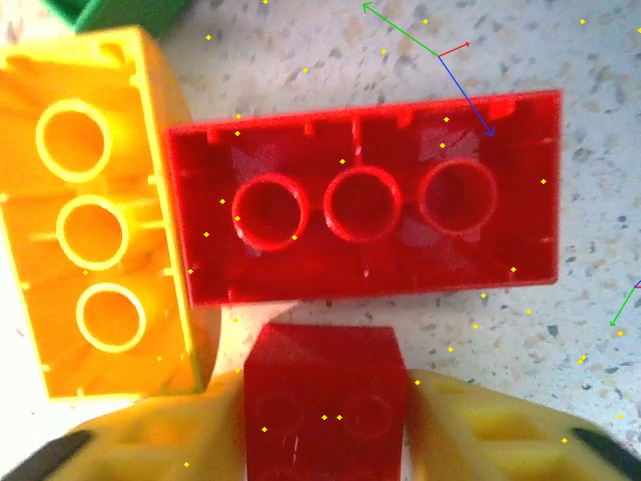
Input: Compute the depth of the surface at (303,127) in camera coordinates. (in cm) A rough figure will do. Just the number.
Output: 6
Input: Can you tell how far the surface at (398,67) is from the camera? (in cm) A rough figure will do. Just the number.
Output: 8
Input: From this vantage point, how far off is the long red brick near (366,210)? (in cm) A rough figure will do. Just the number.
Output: 7
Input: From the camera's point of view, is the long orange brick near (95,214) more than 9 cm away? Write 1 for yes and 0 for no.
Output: 0
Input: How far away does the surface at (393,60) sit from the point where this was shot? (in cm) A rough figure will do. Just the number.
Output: 8
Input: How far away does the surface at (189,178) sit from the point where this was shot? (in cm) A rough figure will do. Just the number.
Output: 7
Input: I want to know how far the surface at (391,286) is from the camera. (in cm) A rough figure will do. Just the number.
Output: 7
